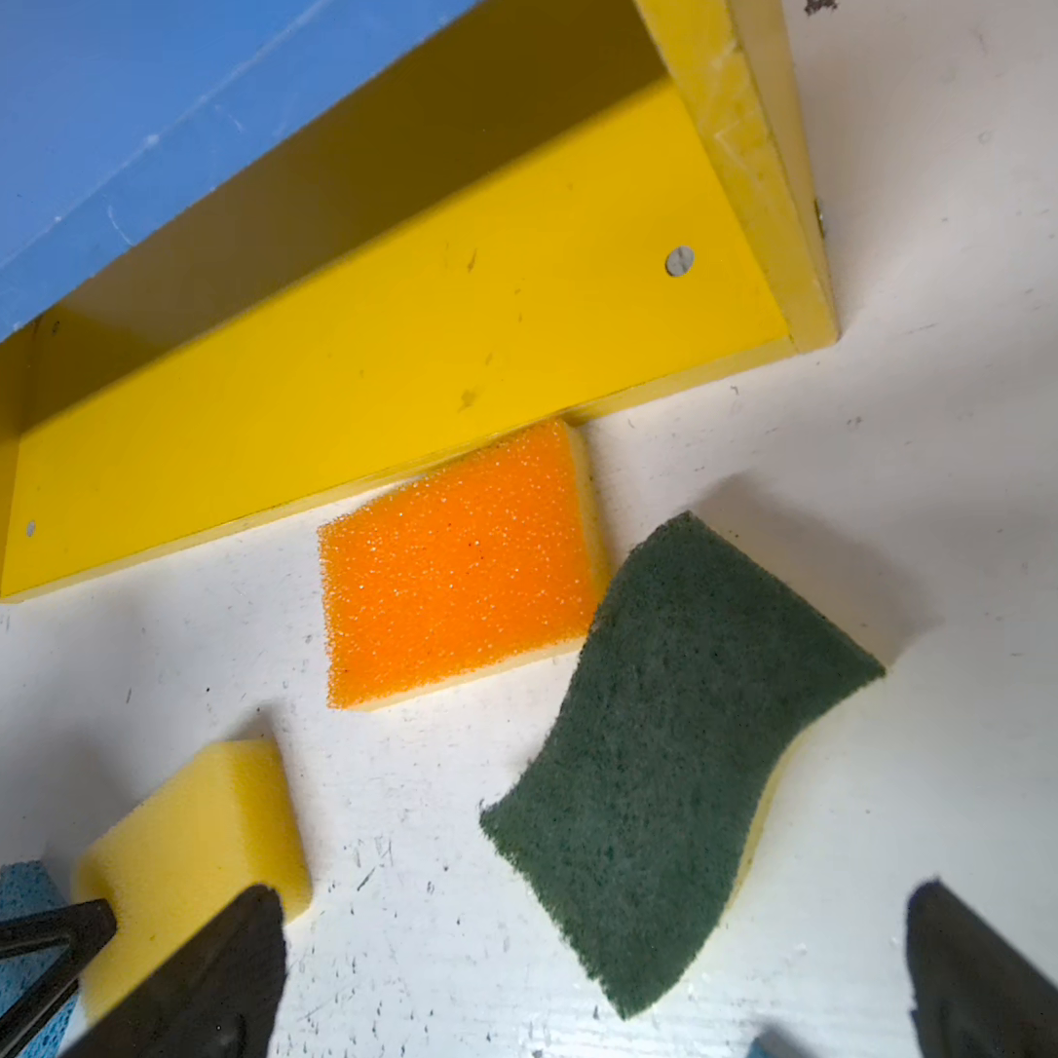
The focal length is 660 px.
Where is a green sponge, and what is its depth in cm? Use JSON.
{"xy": [712, 659], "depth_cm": 17.5}
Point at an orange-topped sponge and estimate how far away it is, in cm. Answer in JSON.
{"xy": [466, 565], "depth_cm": 22.6}
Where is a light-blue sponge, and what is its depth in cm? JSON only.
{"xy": [24, 894], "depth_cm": 33.4}
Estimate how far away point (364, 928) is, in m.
0.246
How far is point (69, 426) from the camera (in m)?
0.401
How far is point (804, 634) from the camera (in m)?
0.165
